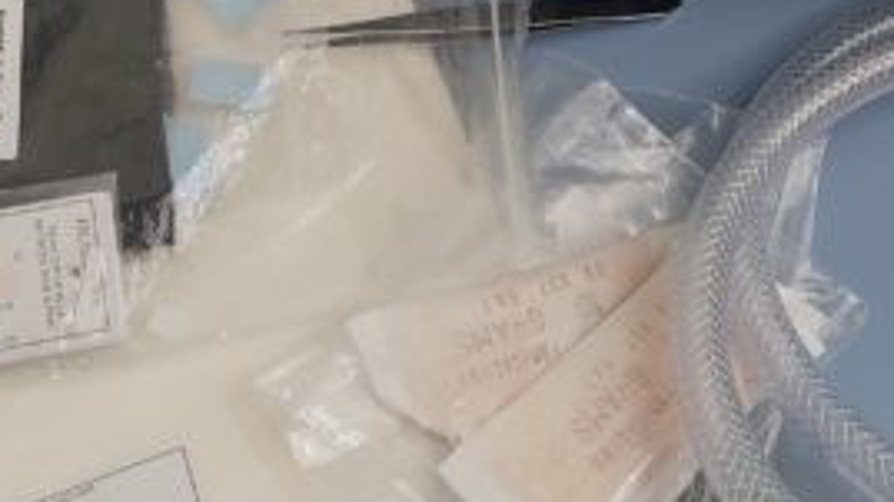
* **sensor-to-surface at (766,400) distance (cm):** 65.8
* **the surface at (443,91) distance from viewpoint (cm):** 70.8
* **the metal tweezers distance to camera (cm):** 71.8
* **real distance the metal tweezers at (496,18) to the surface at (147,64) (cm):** 10.3
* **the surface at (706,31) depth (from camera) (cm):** 72.8
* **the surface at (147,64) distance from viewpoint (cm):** 70.0
